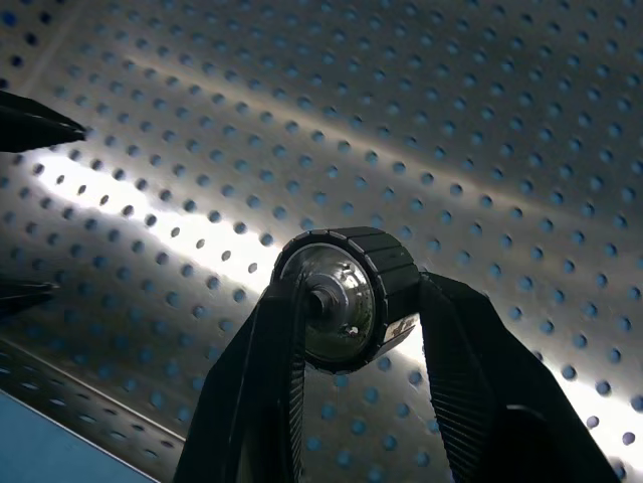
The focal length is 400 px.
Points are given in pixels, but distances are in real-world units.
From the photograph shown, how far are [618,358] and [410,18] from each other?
219mm

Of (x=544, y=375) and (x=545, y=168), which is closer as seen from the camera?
(x=544, y=375)

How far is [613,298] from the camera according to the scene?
194 millimetres

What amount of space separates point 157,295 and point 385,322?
0.158 m

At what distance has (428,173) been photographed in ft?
0.718

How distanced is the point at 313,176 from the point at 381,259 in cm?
13.4

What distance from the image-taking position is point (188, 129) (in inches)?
9.31

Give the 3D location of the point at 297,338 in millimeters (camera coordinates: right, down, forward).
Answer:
(-4, 19, 76)

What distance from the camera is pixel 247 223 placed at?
219 millimetres

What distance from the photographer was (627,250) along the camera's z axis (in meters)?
0.198

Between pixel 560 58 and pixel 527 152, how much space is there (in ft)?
0.210

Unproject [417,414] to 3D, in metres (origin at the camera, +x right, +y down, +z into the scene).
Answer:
(0.048, 0.083, 0.188)

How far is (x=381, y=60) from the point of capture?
238 millimetres

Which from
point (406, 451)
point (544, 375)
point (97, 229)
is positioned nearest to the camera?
point (544, 375)

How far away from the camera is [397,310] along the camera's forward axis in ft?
0.309

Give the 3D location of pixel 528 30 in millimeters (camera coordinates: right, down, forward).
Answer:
(127, -125, 235)

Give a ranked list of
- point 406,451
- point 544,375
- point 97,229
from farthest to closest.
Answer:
point 97,229, point 406,451, point 544,375

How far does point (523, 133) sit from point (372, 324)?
0.588ft

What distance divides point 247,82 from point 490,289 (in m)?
0.183

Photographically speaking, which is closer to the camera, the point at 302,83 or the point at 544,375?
the point at 544,375

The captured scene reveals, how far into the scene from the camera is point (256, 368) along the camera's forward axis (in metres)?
0.066

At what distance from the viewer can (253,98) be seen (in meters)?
0.238
